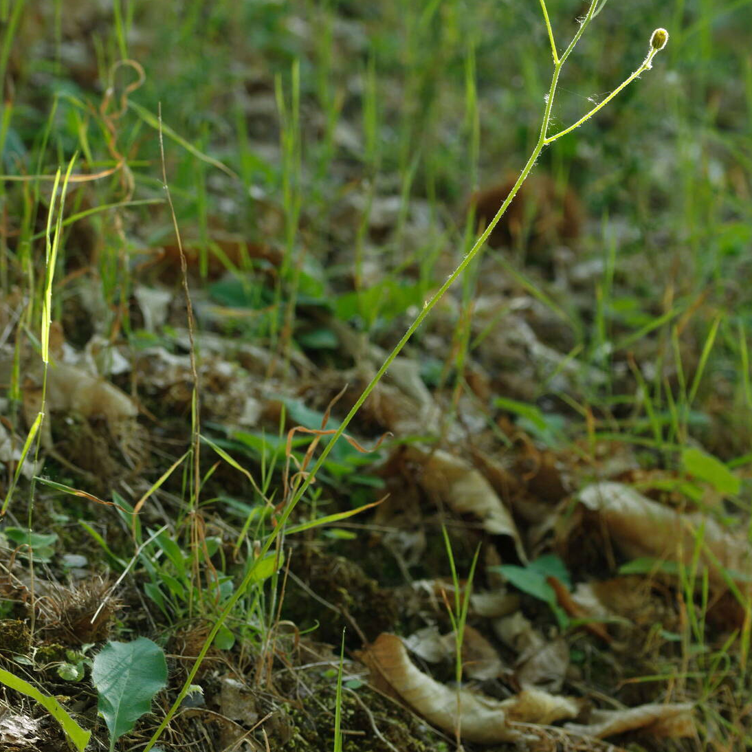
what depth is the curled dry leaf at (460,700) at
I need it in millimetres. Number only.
766
